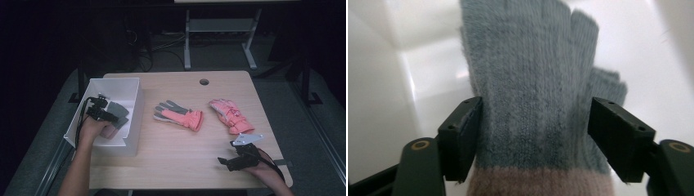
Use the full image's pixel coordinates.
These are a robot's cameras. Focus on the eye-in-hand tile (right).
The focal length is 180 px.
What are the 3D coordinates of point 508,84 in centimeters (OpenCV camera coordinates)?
(-0.6, -0.7, 9.7)

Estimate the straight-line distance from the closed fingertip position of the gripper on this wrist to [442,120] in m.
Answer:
0.073

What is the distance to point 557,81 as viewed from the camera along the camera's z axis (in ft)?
0.330

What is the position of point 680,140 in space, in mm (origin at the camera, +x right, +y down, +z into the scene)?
(125, 33, 137)

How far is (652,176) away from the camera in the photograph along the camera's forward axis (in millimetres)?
65

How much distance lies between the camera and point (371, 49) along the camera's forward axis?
0.138 m

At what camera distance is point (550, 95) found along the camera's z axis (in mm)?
97

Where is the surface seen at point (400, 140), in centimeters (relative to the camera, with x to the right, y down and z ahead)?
(-9.1, 3.2, 13.2)

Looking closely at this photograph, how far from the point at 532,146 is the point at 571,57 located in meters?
0.061

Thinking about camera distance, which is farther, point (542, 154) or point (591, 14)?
point (591, 14)

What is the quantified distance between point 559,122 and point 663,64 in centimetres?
11.3

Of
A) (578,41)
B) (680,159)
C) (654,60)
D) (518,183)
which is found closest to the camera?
(680,159)

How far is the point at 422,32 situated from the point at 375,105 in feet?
0.219

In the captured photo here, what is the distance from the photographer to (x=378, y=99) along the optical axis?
0.135m

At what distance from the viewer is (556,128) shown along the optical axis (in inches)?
3.77

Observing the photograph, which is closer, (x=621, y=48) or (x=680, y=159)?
(x=680, y=159)

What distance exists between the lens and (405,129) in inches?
5.22

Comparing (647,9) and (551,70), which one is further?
(647,9)

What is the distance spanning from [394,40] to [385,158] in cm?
9.2

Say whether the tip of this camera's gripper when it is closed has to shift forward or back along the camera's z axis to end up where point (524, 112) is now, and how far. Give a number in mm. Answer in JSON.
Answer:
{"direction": "back", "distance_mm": 18}

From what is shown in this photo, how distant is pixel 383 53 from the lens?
138 millimetres

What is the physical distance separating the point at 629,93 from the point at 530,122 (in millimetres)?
94

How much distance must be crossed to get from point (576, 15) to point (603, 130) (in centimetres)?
8.7

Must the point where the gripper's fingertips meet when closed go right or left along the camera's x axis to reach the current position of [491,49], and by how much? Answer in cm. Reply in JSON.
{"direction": "left", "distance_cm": 2.7}

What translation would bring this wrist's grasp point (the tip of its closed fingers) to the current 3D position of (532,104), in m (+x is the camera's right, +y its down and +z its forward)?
(-0.004, -0.003, -0.017)

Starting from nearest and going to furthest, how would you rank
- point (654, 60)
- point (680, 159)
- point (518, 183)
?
point (680, 159)
point (518, 183)
point (654, 60)

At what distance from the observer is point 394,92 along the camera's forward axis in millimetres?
135
